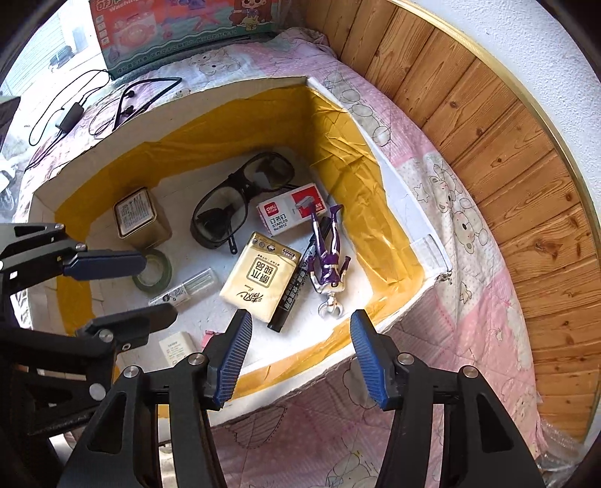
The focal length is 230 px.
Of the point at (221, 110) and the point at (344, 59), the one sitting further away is the point at (344, 59).
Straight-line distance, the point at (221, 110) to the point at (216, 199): 9.6 centimetres.
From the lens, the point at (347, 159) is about 19.7 centimetres away.
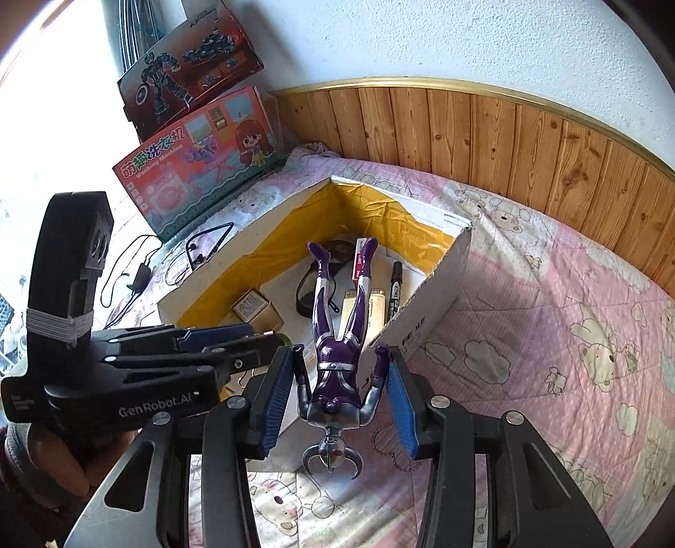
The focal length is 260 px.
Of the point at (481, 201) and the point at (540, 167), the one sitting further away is the point at (481, 201).
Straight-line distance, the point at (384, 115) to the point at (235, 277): 47.9 centimetres.
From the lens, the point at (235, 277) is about 33.1 centimetres away.
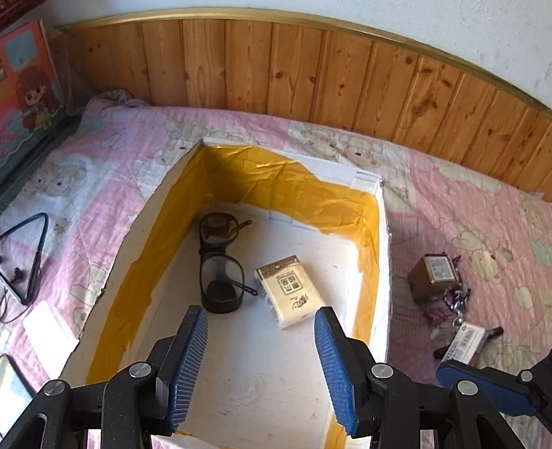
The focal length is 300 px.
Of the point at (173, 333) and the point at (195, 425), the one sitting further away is the point at (173, 333).
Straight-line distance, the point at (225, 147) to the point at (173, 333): 22.3 centimetres.
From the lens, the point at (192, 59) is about 52.3 centimetres away.
